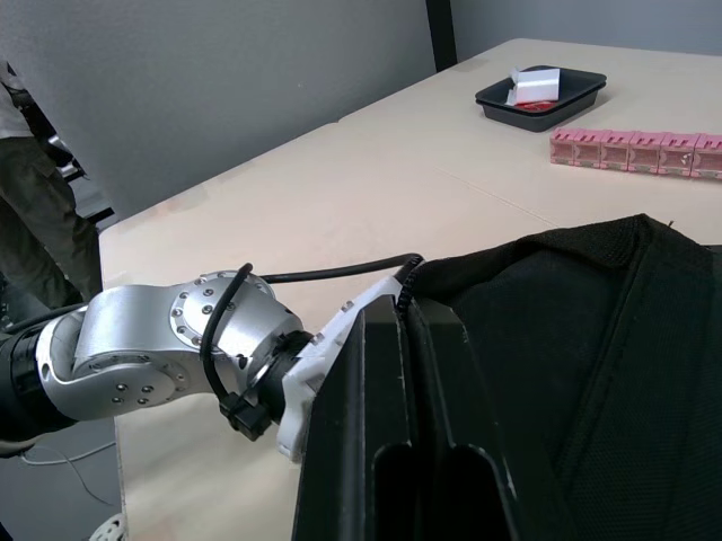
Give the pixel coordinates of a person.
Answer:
[33,203]

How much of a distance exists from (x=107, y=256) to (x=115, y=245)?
0.026 m

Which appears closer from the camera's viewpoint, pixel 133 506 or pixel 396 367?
pixel 396 367

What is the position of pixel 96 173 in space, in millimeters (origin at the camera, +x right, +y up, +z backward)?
(-396, 142, -654)

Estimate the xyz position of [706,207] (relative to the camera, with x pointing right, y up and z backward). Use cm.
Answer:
(27.6, 4.8, -34.4)

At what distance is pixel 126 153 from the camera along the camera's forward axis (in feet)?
2.170

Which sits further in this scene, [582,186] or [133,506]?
[582,186]

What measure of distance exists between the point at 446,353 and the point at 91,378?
0.719 feet

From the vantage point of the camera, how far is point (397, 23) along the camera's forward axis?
30.80 inches

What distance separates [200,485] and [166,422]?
2.63 inches

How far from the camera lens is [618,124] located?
47.5cm

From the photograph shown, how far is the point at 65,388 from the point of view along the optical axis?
224 mm

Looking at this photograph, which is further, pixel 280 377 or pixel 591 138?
pixel 591 138

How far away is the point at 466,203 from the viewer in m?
0.432

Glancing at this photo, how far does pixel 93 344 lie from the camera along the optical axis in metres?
0.223

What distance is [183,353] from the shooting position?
224mm

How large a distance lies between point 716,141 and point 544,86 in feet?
0.728

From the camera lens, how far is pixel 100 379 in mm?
224
